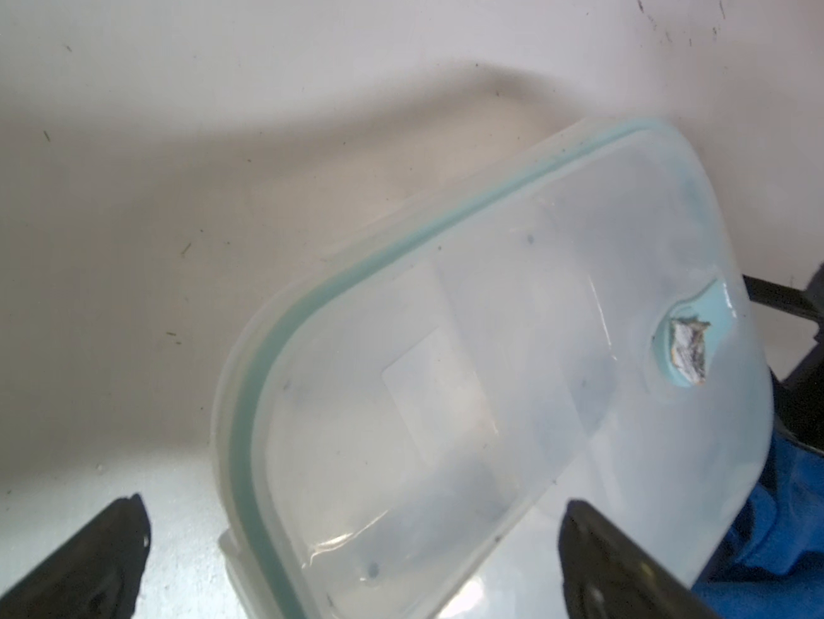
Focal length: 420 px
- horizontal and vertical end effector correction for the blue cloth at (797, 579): right 250 mm / down 158 mm
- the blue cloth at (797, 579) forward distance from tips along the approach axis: 78 mm
